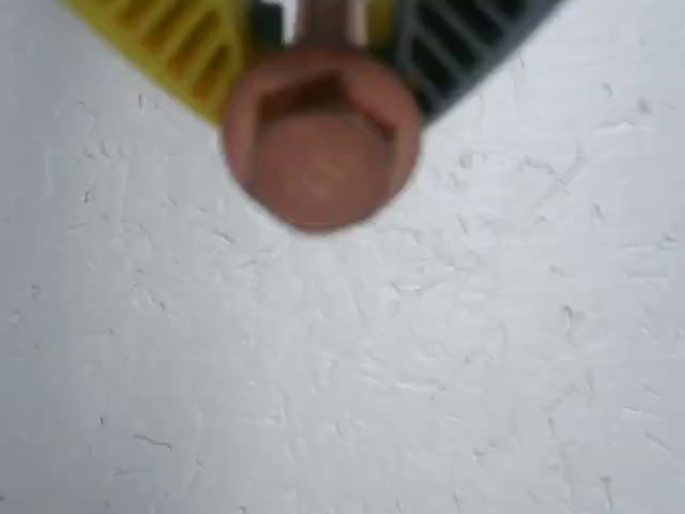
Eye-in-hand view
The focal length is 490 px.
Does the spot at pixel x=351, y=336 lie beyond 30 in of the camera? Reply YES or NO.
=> NO
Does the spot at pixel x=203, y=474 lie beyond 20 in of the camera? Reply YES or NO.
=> NO
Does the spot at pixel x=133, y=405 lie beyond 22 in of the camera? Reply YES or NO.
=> NO
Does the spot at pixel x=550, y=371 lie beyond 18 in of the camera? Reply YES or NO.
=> NO
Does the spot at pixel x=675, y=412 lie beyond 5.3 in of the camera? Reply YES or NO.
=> YES
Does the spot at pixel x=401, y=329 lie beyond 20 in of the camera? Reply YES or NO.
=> NO
